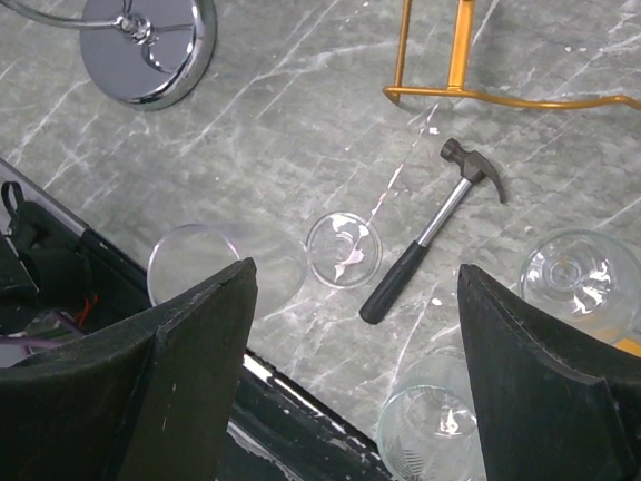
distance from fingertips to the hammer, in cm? 25.4 centimetres
